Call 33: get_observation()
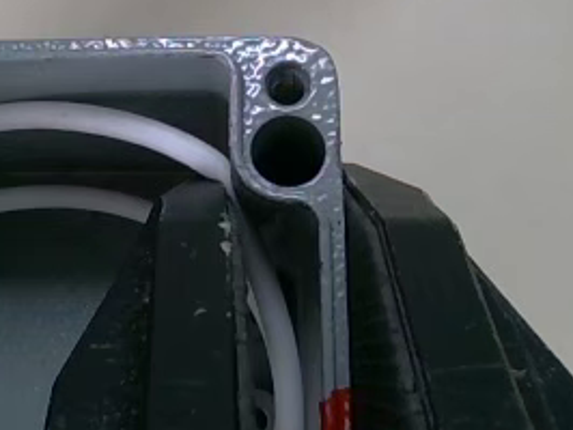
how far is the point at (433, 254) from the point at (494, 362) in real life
~1.3 cm

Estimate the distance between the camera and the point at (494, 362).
~7.0 cm

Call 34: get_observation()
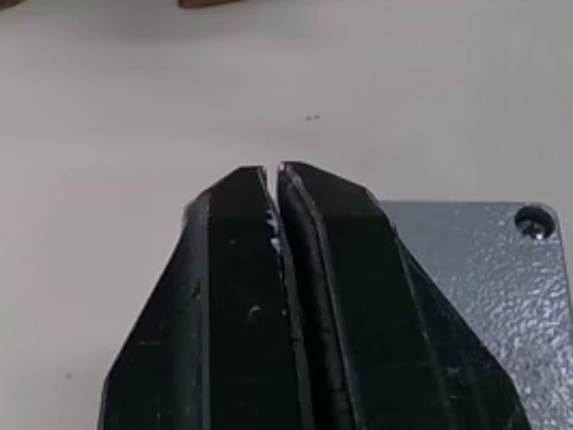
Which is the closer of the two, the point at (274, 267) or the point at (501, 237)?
The point at (274, 267)

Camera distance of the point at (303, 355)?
~6.8 cm

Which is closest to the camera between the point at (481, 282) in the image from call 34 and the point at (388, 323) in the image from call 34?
The point at (388, 323) in the image from call 34

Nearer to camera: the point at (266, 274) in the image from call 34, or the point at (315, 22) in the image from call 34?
The point at (266, 274) in the image from call 34

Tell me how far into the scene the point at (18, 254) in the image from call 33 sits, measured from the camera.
~11.7 cm

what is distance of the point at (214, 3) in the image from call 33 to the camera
~13.4 cm

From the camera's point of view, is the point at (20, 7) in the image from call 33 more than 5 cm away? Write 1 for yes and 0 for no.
1

